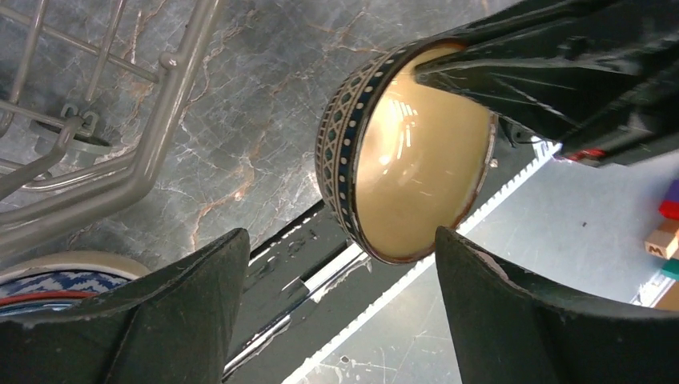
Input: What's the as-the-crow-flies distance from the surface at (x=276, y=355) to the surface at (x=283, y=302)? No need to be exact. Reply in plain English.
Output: The distance is about 5 centimetres.
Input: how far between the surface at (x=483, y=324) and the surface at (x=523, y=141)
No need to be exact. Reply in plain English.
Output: ~33 centimetres
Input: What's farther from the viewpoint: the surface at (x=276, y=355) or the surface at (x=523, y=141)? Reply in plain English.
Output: The surface at (x=523, y=141), by depth.
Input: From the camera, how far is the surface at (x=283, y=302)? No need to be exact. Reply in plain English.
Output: I'd estimate 29 centimetres.
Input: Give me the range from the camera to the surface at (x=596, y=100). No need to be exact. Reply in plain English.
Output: About 14 centimetres from the camera.
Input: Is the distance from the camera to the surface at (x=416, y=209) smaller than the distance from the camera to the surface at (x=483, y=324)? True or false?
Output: false
